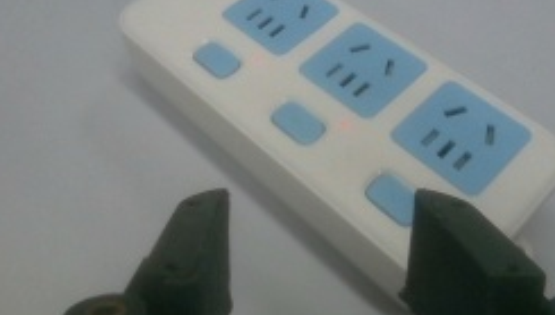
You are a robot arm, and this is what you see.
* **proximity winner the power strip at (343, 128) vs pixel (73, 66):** the power strip at (343, 128)
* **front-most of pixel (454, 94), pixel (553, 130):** pixel (454, 94)
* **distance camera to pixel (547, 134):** 160 millimetres
